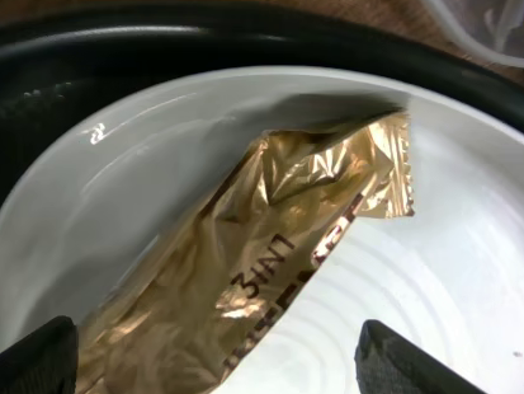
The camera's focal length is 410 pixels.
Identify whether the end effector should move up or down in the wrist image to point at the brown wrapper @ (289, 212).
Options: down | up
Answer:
up
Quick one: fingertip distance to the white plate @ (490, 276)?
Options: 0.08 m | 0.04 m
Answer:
0.08 m
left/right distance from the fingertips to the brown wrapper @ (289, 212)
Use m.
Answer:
0.02 m to the right
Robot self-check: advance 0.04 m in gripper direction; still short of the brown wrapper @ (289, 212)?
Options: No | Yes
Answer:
No
